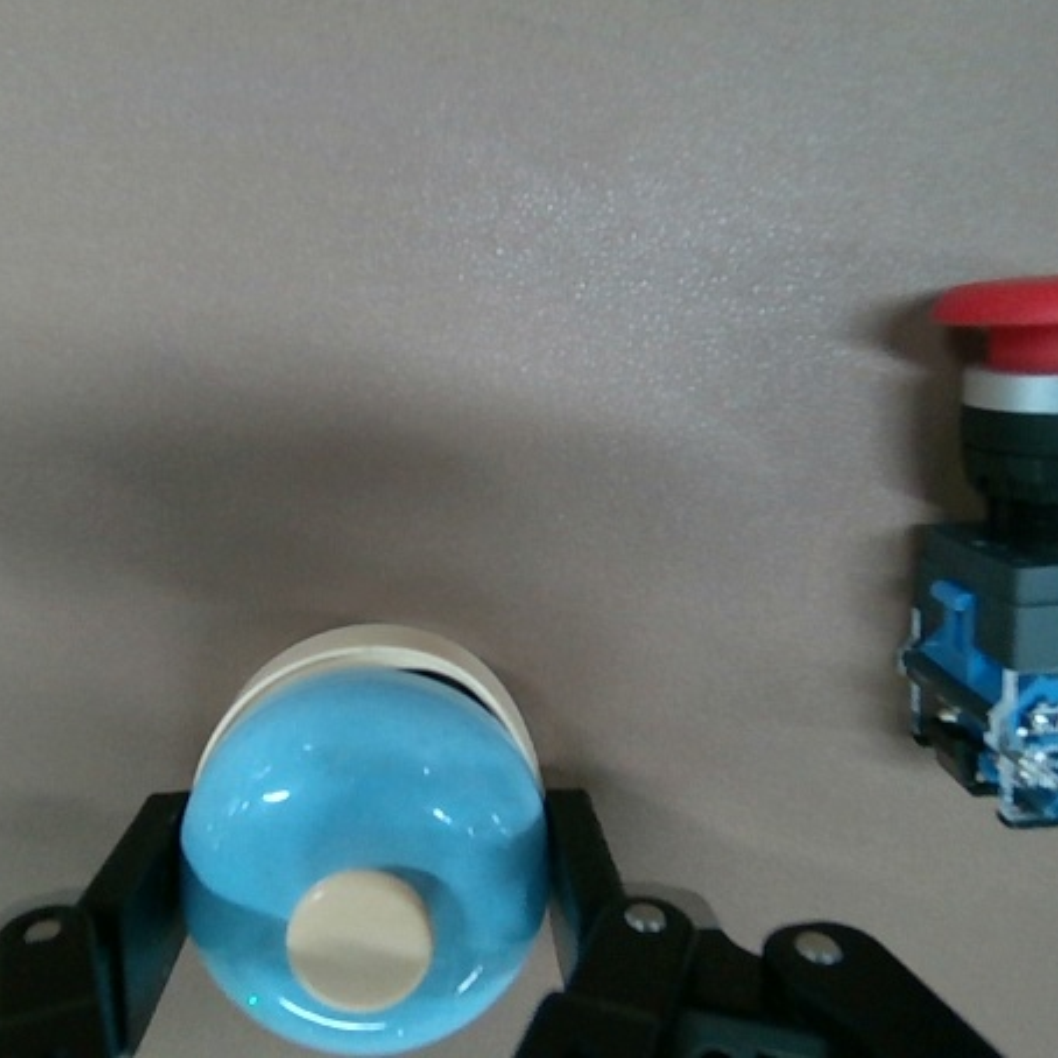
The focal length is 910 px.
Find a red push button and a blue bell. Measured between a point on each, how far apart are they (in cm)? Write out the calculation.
Red push button: at (1049, 560), depth ≈ 12.3 cm
Blue bell: at (360, 919), depth ≈ 12.2 cm
Difference in the image plane ≈ 10.7 cm
Depth difference = 12.3 - 12.2 = 0.1 cm
Total distance = √(difference in the image plane² + depth difference²) = √(10.7² + 0.1²) = 10.7 cm
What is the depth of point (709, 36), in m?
0.138
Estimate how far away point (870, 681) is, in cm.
15.3
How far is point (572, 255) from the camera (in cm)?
14.4
